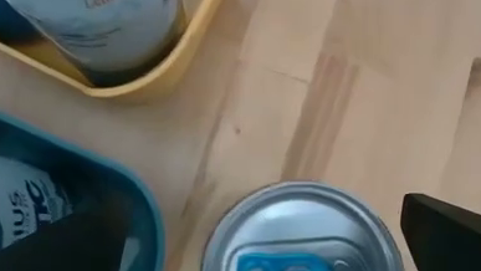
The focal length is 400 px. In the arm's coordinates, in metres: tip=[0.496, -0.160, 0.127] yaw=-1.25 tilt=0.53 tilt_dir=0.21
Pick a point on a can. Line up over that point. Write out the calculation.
Can: at (311, 221)
Spot straight below the gripper: (236, 214)
Offset right in the image ≈ 0.011 m
Offset up in the image ≈ -0.003 m
Image right, in the arm's axes = (cos(yaw), sin(yaw)) = (cos(-1.25), sin(-1.25)) = (0.315, -0.949)
Image up, in the arm's axes = (-sin(yaw), cos(yaw)) = (0.949, 0.315)
Move = offset right * image right + offset up * image up = 0.011 * (0.315, -0.949) + (-0.003) * (0.949, 0.315) = (0.001, -0.011) m
New position = tip + move = (0.496, -0.160) + (0.001, -0.011) = (0.497, -0.171) m
Length of the move = sqrt(0.001^2 + (-0.011)^2) = 0.011 m
Lined up to begin with (within 0.02 m)? 0.011 < 0.02, so yes
